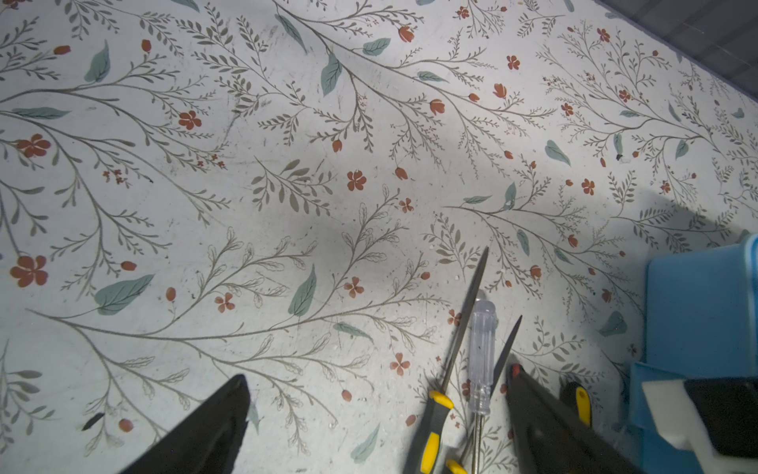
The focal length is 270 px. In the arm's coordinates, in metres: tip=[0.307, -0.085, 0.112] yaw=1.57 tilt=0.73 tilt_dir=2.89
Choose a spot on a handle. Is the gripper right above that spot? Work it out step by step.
Handle: pixel (424, 445)
Going straight down, the gripper lands at: (346, 349)
Error right in the image ≈ 0.052 m
Error up in the image ≈ -0.058 m
Image right, in the arm's axes = (cos(yaw), sin(yaw)) = (cos(1.57), sin(1.57)) = (0.001, 1.000)
Image up, in the arm's axes = (-sin(yaw), cos(yaw)) = (-1.000, 0.001)
Move = error right × image right + error up × image up = 0.052 × (0.001, 1.000) + (-0.058) × (-1.000, 0.001) = (0.058, 0.052) m
Goal = tip + move = (0.307, -0.085) + (0.058, 0.052) = (0.365, -0.033) m
Distance to move = √(0.058² + 0.052²) = 0.078 m
Lined up (within 0.02 m)? 0.078 ≥ 0.02, so no
